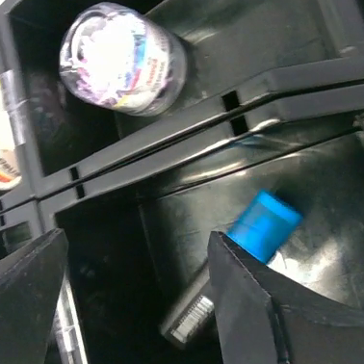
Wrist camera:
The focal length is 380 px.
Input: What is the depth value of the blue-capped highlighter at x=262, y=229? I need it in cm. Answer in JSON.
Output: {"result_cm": 19.6}
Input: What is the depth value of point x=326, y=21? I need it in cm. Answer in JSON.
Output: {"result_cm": 15.8}
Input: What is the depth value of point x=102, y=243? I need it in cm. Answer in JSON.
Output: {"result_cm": 22.1}
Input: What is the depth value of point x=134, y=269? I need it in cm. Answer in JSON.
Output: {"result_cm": 23.4}
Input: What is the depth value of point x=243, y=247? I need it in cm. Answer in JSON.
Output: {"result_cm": 19.7}
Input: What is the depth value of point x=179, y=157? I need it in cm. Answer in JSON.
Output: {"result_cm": 15.7}
